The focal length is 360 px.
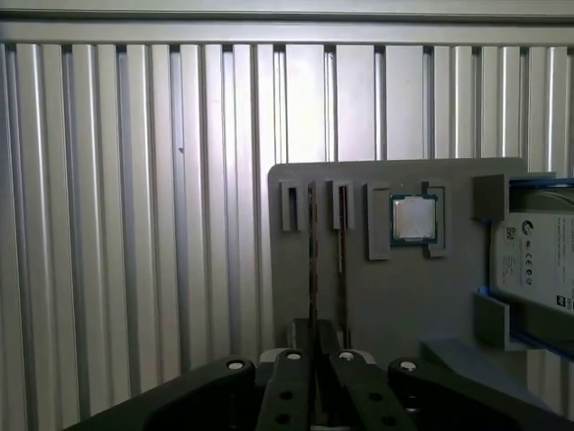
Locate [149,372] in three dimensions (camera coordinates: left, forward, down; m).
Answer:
(0.108, 0.275, 0.123)

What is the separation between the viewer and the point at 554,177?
0.778ft

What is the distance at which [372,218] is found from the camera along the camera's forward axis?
0.26 metres

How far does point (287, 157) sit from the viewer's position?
276mm

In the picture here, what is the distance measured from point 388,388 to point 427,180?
0.21m

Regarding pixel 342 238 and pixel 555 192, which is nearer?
pixel 555 192

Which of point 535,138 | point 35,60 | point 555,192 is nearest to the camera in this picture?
point 555,192

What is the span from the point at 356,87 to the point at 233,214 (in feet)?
0.45

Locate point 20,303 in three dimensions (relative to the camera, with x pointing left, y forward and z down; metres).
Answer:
(0.205, 0.270, 0.067)

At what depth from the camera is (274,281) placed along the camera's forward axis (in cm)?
27.3

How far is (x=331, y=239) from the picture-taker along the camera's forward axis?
0.27m

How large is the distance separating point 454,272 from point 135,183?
256 millimetres

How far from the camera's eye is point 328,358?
116 mm

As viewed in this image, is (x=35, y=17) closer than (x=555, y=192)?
No

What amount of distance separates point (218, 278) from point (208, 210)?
0.176 ft

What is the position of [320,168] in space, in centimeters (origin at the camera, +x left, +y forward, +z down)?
(-2.6, 27.1, -3.5)

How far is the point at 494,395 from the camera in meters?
0.09

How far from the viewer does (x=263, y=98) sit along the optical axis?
0.27m

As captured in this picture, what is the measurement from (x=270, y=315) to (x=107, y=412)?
0.667 feet

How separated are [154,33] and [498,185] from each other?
10.77 inches

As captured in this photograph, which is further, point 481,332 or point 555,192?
point 481,332

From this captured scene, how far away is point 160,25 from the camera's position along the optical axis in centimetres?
26.9

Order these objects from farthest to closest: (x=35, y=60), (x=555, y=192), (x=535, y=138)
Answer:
1. (x=535, y=138)
2. (x=35, y=60)
3. (x=555, y=192)
